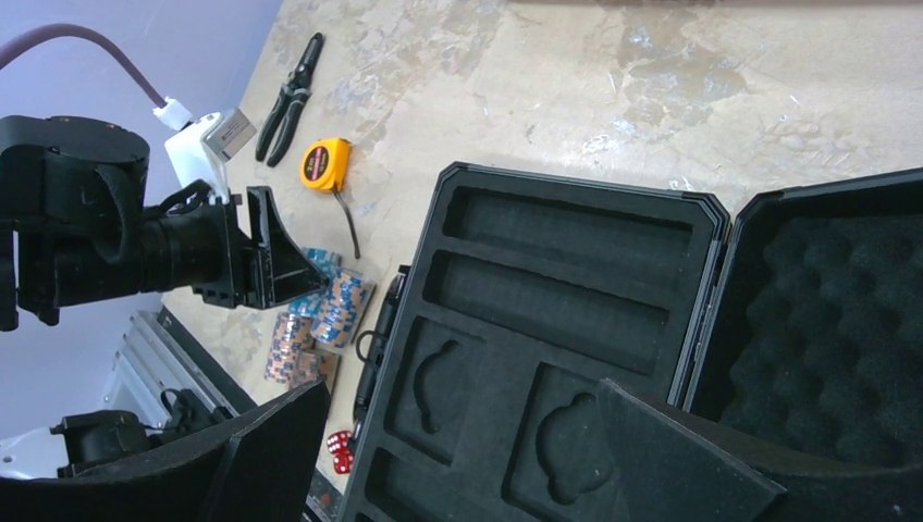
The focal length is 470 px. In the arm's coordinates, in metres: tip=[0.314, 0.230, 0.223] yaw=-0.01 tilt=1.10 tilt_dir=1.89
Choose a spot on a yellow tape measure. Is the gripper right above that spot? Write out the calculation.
Yellow tape measure: pixel (324, 162)
Going straight down, the gripper lands at: (631, 389)
Gap right in the picture ≈ -0.293 m
Gap up in the picture ≈ 0.239 m
Picture right, in the arm's axes = (cos(yaw), sin(yaw)) = (cos(-0.01), sin(-0.01)) = (1.000, -0.010)
Picture up, in the arm's axes = (-sin(yaw), cos(yaw)) = (0.010, 1.000)
Move = gap right * picture right + gap up * picture up = -0.293 * (1.000, -0.010) + 0.239 * (0.010, 1.000) = (-0.291, 0.242) m
Target = tip + move = (0.314, 0.230) + (-0.291, 0.242) = (0.023, 0.472) m
Distance to move = sqrt((-0.291)^2 + 0.242^2) = 0.378 m
Lined up (within 0.02 m)? 0.378 >= 0.02, so no
